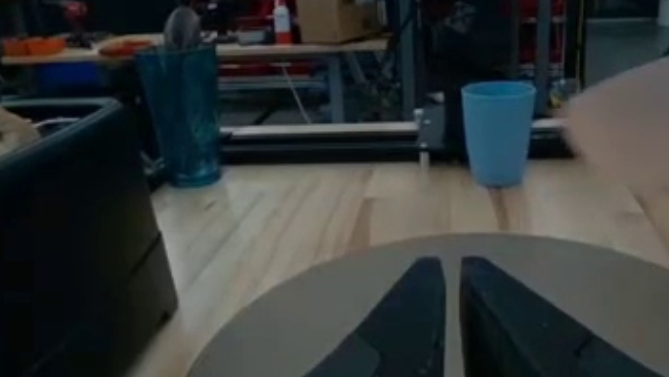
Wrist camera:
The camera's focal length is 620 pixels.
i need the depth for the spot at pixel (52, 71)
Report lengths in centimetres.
roughly 321.5 centimetres
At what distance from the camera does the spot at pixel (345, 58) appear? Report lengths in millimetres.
roughly 3005 millimetres
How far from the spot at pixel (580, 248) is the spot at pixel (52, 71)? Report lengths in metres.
roughly 3.206 metres
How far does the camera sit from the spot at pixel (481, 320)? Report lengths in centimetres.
roughly 8.6 centimetres
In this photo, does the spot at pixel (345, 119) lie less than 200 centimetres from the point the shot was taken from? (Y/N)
N
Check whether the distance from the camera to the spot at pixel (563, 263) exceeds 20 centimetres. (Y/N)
Y
